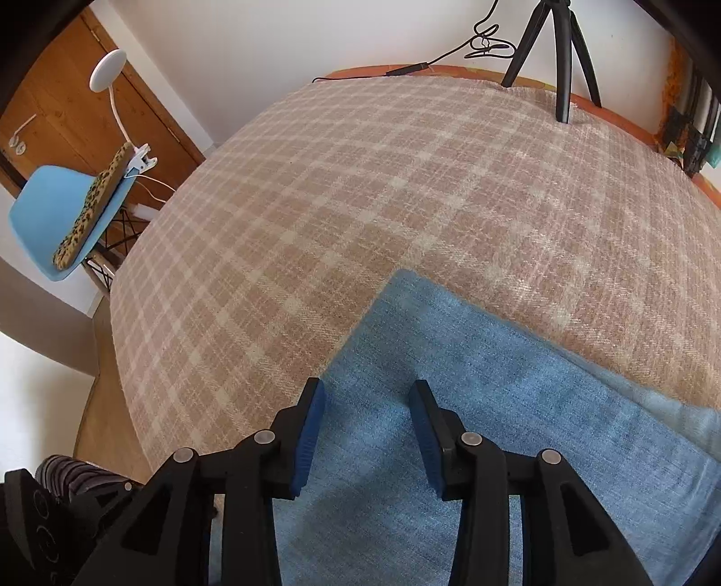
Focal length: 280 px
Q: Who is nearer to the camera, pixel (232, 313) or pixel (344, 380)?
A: Pixel (344, 380)
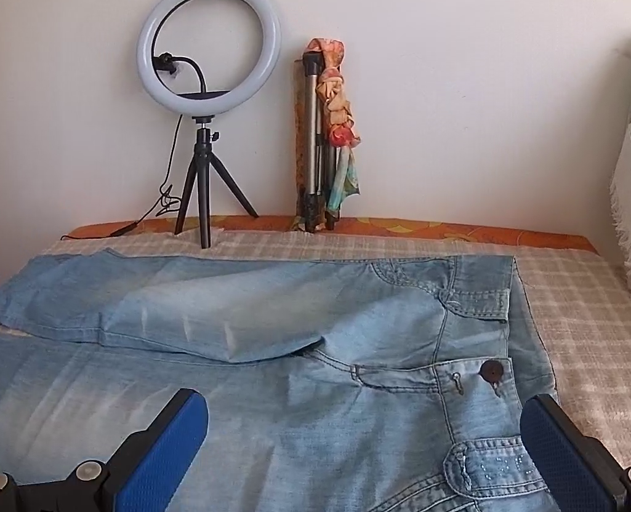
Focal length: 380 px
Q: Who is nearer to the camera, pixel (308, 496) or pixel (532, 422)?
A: Pixel (532, 422)
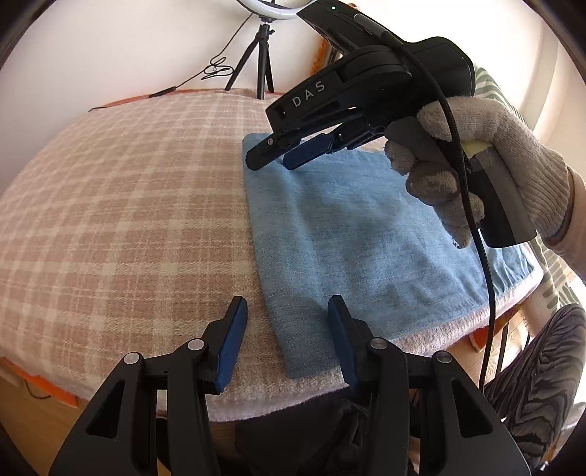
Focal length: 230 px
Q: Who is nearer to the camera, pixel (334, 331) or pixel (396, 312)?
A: Pixel (334, 331)
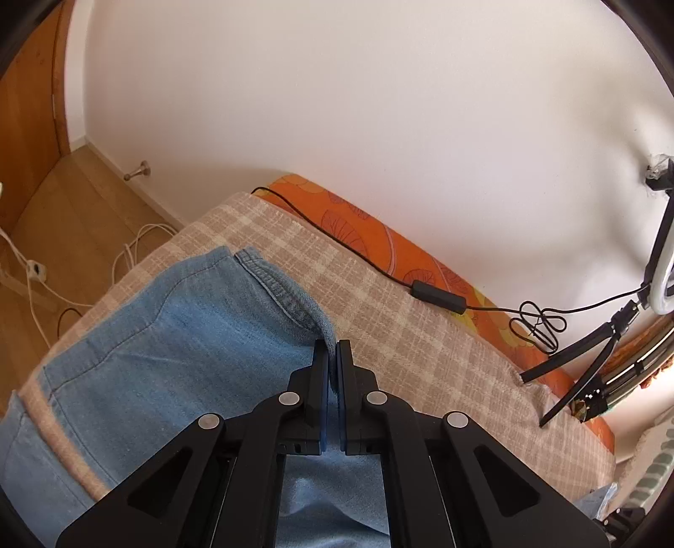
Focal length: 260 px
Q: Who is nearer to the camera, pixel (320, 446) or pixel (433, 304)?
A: Pixel (320, 446)
